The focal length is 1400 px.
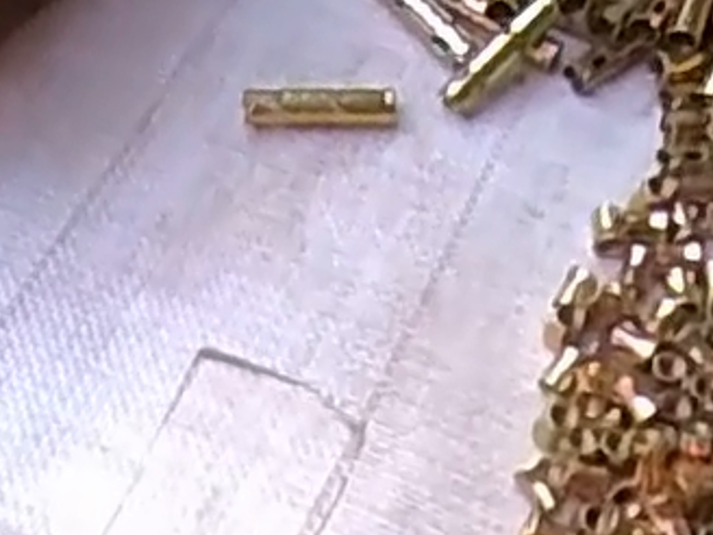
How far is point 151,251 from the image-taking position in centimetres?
34.3

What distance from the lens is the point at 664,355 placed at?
33.6 centimetres

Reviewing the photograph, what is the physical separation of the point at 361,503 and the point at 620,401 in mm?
63

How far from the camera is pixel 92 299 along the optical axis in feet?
1.09

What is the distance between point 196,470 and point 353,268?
66mm

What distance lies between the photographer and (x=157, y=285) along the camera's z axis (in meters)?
0.34

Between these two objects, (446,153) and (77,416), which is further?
(446,153)

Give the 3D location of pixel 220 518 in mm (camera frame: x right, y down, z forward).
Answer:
(-30, 55, 309)

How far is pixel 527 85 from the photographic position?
0.38m

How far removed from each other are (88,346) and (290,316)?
0.05 metres

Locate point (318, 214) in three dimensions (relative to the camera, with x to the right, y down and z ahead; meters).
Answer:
(-0.010, -0.014, 0.355)

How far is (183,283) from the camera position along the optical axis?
340mm

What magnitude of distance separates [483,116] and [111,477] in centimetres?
14.0

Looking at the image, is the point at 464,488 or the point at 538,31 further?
the point at 538,31

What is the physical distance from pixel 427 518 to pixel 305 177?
0.315 ft

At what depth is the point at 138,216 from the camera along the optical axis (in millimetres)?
347

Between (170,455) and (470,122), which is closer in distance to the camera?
(170,455)

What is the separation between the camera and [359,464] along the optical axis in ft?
1.05

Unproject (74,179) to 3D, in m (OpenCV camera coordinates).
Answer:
(-0.071, -0.022, 0.349)

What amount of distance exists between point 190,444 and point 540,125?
0.430 feet

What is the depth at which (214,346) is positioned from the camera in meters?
0.33
